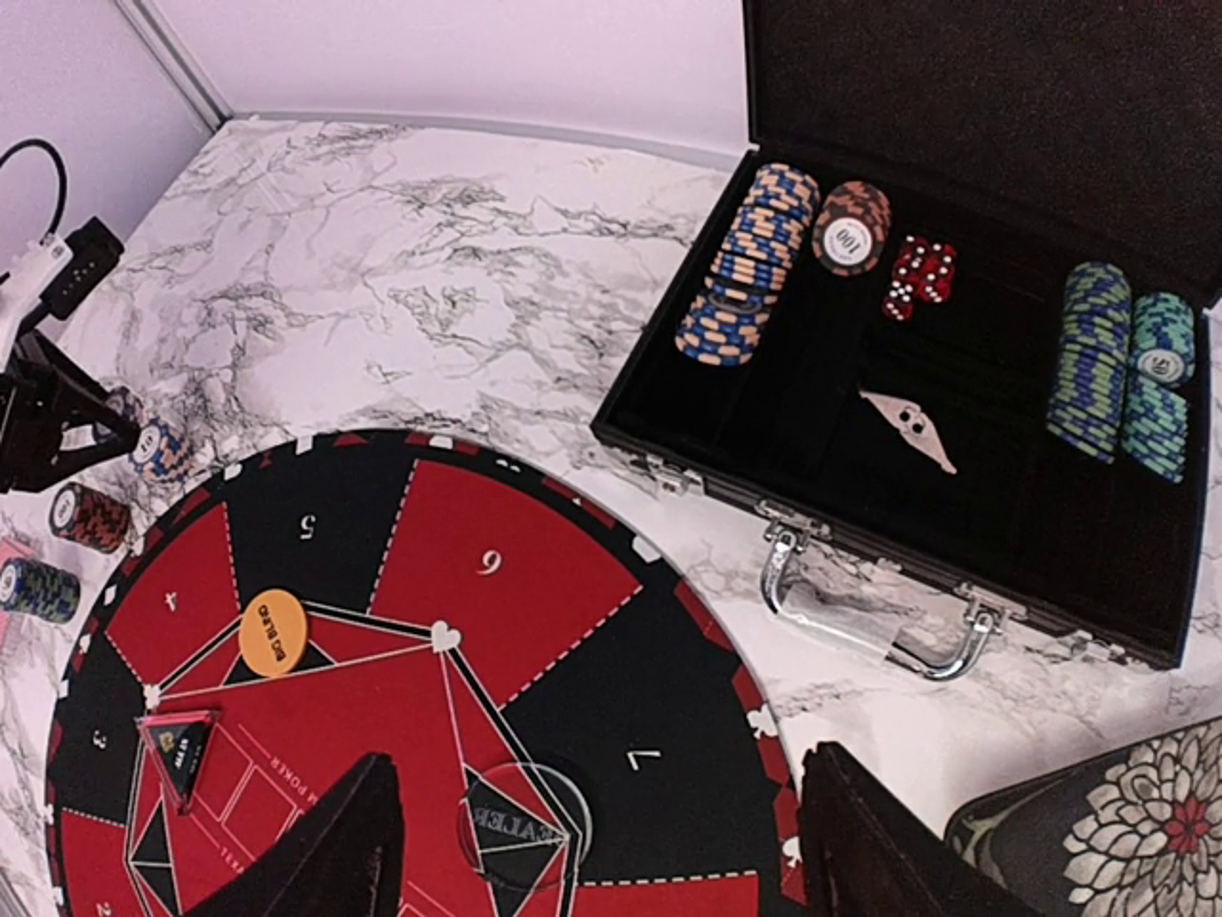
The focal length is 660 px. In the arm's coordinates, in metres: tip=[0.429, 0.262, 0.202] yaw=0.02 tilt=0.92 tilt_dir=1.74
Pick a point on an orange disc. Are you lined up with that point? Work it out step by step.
Orange disc: pixel (273, 635)
Going straight down, the gripper lands at: (685, 765)
Gap right in the image ≈ -0.217 m
Gap up in the image ≈ 0.060 m
Image right, in the arm's axes = (cos(yaw), sin(yaw)) = (cos(0.02), sin(0.02)) = (1.000, 0.020)
Image up, in the arm's axes = (-sin(yaw), cos(yaw)) = (-0.020, 1.000)
Move = gap right × image right + gap up × image up = -0.217 × (1.000, 0.020) + 0.060 × (-0.020, 1.000) = (-0.218, 0.056) m
Target = tip + move = (0.429, 0.262) + (-0.218, 0.056) = (0.211, 0.318) m
Length of the move = √((-0.218)² + 0.056²) = 0.225 m
Lined up (within 0.02 m)? 0.225 ≥ 0.02, so no
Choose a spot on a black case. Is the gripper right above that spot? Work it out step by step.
Black case: pixel (1041, 138)
Going straight down, the gripper lands at: (685, 765)
Gap right in the image ≈ 0.212 m
Gap up in the image ≈ 0.257 m
Image right, in the arm's axes = (cos(yaw), sin(yaw)) = (cos(0.02), sin(0.02)) = (1.000, 0.020)
Image up, in the arm's axes = (-sin(yaw), cos(yaw)) = (-0.020, 1.000)
Move = gap right × image right + gap up × image up = 0.212 × (1.000, 0.020) + 0.257 × (-0.020, 1.000) = (0.207, 0.261) m
Target = tip + move = (0.429, 0.262) + (0.207, 0.261) = (0.636, 0.523) m
Length of the move = √(0.207² + 0.261²) = 0.333 m
Lined up (within 0.02 m)? 0.333 ≥ 0.02, so no
